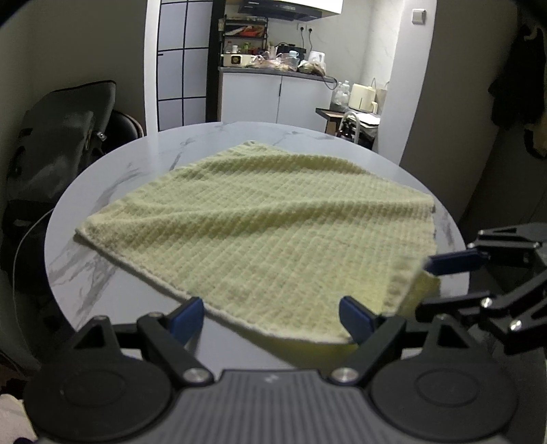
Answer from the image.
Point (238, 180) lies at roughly 29.7 centimetres from the camera.
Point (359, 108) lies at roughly 195.0 centimetres from the camera.
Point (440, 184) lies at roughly 128.2 centimetres from the camera.
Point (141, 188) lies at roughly 26.7 centimetres from the camera.
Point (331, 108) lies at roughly 210.6 centimetres from the camera.
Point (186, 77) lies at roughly 199.9 centimetres from the camera.
